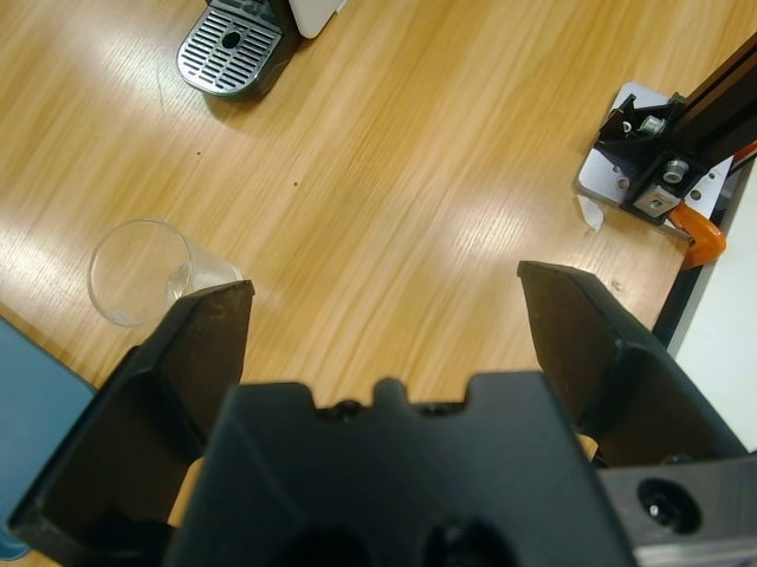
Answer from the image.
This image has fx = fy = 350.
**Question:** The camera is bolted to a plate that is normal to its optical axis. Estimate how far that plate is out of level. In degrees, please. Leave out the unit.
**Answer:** 12

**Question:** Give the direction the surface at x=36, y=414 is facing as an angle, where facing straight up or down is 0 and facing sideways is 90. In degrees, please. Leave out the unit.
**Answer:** 1

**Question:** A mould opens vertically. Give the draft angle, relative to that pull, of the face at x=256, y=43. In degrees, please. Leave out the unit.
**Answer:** 87

